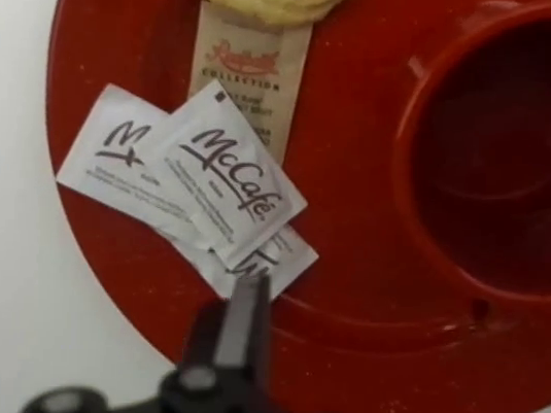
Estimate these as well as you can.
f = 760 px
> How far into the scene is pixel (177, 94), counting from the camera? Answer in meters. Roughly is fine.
0.30m
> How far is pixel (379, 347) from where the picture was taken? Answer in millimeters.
320mm
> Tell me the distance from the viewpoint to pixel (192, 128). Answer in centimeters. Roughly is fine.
29cm
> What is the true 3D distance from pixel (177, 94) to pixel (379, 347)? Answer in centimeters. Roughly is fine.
13cm
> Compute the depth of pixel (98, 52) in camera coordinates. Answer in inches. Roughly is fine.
11in
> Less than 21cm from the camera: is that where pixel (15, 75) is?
no
